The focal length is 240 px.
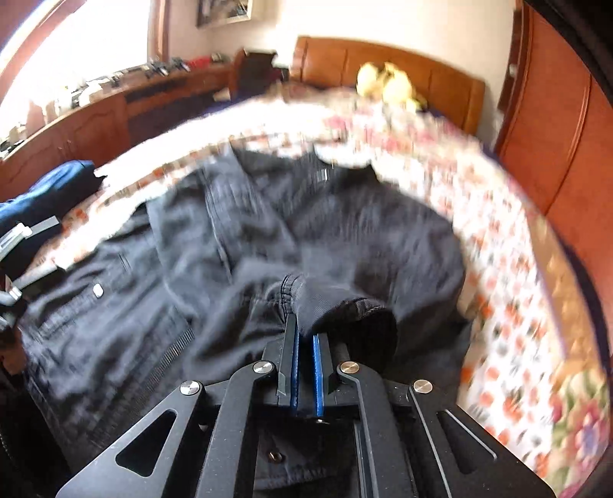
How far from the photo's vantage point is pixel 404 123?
97.1 cm

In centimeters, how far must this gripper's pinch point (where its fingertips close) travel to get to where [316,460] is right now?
12.0

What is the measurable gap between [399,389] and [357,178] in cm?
41.5

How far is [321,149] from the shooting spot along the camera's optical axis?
1.898ft

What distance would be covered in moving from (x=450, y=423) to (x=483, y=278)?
1.172 feet

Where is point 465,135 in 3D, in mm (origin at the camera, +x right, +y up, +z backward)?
(977, 770, -1041)

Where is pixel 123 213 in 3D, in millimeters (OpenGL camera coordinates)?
(-340, 91, -339)

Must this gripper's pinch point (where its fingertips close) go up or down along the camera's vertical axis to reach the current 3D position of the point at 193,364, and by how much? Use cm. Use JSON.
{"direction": "down", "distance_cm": 5.3}

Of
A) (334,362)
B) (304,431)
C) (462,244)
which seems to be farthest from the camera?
(462,244)

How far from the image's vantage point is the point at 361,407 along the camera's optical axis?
57 millimetres

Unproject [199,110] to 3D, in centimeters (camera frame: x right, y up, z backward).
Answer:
(-71.1, 102.0, -123.3)

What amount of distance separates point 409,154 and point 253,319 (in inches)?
27.71

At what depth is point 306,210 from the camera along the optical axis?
14.34 inches

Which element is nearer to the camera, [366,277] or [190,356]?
[190,356]

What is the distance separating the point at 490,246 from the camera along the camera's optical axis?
0.358 m

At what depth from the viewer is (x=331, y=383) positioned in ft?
0.231

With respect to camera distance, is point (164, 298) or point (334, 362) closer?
point (334, 362)

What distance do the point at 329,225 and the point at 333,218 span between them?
0.63 inches

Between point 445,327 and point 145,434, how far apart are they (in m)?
0.273

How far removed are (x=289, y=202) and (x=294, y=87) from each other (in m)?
1.311

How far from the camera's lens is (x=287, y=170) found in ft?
1.429

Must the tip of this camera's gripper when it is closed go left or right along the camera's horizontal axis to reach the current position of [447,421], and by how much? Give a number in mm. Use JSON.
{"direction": "right", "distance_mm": 41}

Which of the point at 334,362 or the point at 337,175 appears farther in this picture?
the point at 337,175

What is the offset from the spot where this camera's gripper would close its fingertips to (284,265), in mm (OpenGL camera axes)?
(-27, 32, -153)

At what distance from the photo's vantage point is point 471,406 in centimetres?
17.1

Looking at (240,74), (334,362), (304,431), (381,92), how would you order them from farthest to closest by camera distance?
(381,92) → (240,74) → (304,431) → (334,362)

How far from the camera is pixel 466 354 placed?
219mm
